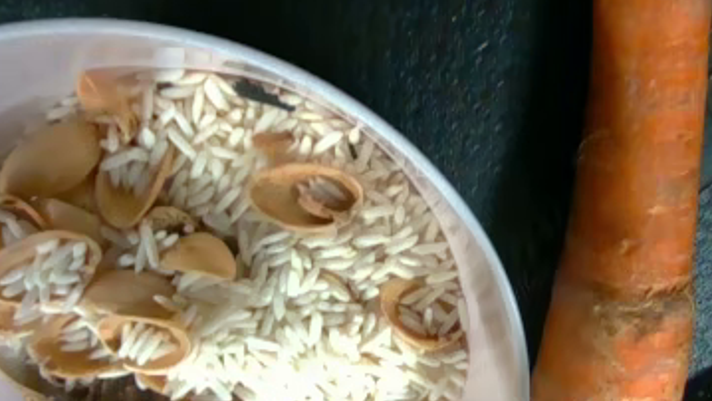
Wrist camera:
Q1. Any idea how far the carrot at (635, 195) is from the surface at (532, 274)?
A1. About 38 millimetres.

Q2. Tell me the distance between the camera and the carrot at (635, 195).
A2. About 111 millimetres.

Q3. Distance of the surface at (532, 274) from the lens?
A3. About 142 millimetres.

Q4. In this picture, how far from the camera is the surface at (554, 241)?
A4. About 140 millimetres.

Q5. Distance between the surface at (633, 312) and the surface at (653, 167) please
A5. About 27 millimetres.

